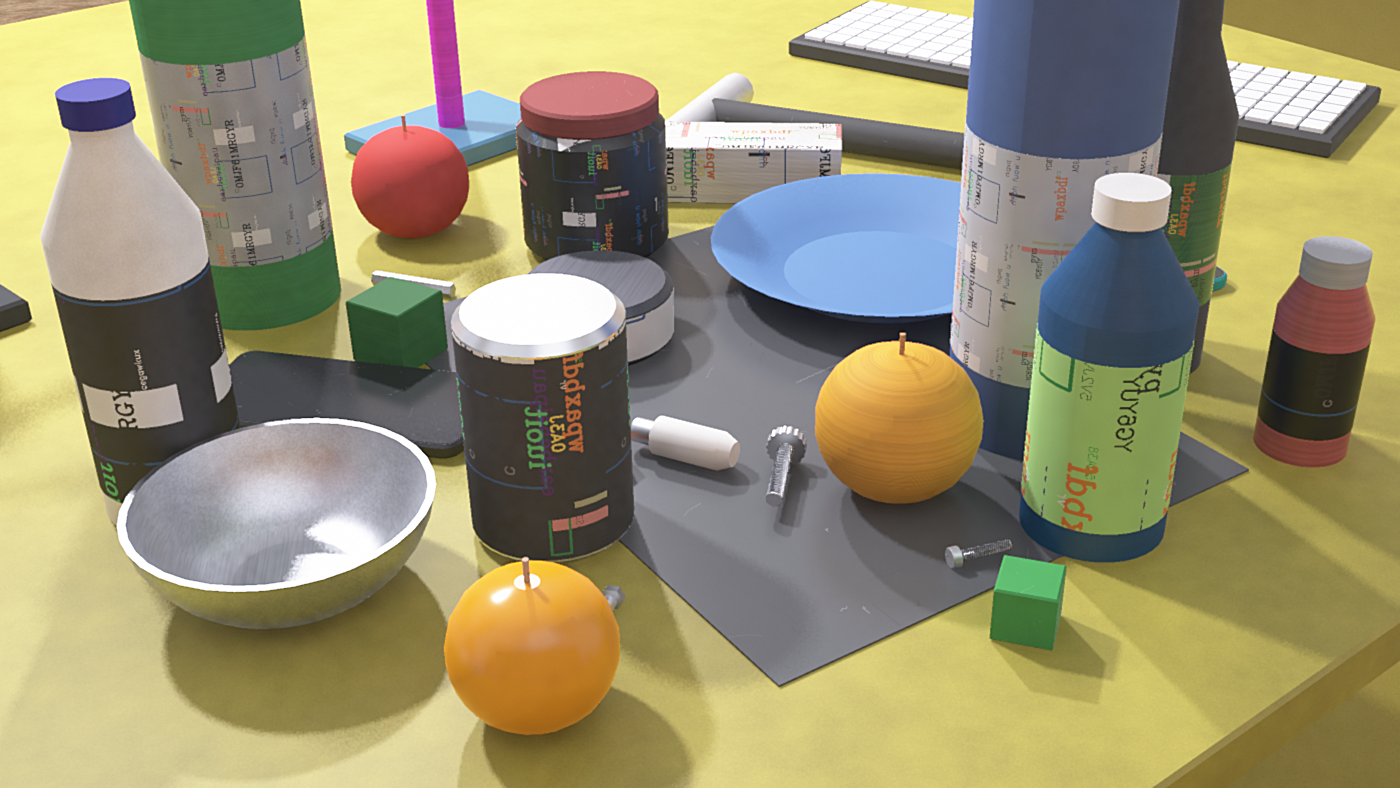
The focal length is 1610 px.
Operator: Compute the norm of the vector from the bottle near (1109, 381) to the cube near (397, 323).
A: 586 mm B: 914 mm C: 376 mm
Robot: C
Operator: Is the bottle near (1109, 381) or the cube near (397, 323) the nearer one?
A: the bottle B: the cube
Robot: A
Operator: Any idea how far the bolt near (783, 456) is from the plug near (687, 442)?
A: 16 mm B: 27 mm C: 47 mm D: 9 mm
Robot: C
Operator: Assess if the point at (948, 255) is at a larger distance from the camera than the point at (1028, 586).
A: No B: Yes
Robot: B
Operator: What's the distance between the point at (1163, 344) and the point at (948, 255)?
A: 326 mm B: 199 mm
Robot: A
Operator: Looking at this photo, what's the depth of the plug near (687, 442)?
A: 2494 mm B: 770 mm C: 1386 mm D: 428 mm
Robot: B
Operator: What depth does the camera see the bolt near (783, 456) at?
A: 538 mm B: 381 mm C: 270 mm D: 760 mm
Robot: D
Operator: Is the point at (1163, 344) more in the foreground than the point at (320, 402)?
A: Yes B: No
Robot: A
